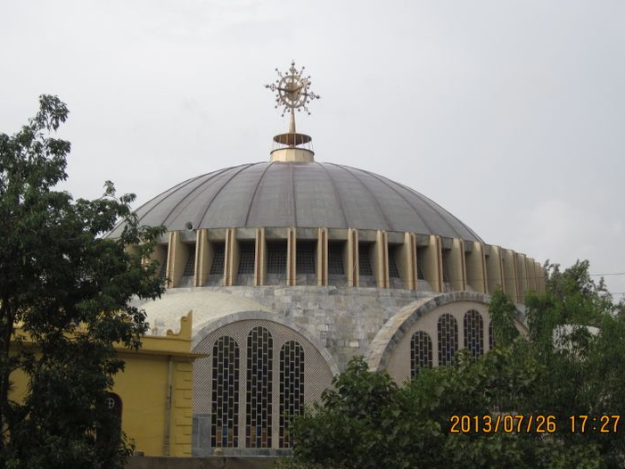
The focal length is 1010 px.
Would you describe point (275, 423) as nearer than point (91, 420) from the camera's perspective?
No

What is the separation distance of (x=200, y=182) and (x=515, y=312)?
15.7 metres

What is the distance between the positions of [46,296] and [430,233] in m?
22.2

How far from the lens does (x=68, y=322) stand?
1593 cm

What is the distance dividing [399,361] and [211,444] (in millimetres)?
6067

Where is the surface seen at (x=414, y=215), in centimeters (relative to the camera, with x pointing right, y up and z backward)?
(369, 70, -3669)

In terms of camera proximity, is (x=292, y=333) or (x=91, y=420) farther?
(x=292, y=333)

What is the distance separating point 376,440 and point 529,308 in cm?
763

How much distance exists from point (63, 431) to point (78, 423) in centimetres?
27

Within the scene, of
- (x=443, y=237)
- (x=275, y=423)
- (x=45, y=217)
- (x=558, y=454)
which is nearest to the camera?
(x=45, y=217)

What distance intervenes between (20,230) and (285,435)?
569 inches

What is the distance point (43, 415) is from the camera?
594 inches

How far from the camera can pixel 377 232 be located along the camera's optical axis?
33380mm

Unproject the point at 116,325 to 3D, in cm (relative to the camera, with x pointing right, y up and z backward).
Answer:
(-296, -138, -1526)

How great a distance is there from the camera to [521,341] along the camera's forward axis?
21.8m

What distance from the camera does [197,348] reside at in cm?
2742

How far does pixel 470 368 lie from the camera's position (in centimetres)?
1850

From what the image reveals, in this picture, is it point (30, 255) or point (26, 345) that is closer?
point (30, 255)

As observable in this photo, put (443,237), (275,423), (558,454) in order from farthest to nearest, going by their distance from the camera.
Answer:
1. (443,237)
2. (275,423)
3. (558,454)

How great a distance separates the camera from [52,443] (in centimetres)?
1452

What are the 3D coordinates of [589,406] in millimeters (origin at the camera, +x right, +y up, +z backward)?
(5756, -3563, -21022)

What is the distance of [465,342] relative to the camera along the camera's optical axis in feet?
99.8

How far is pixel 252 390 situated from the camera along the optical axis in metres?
28.0
